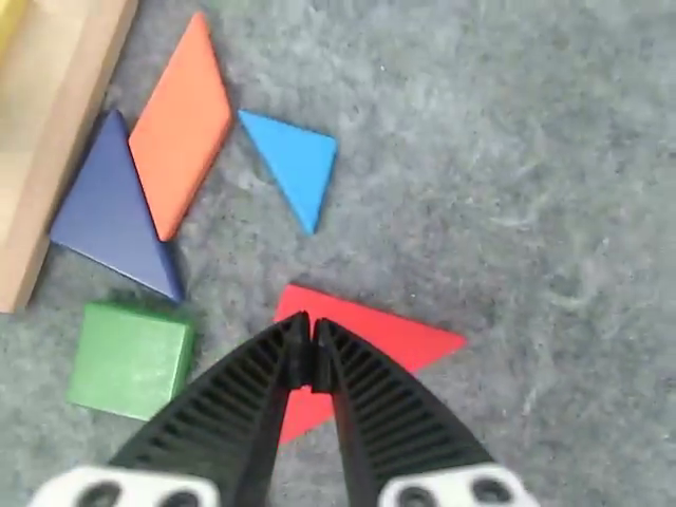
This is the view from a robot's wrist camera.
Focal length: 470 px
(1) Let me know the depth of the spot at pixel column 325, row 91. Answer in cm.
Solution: 16.9 centimetres
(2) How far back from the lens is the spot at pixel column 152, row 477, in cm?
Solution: 7.1 centimetres
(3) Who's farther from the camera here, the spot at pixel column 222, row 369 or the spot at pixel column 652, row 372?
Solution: the spot at pixel column 652, row 372
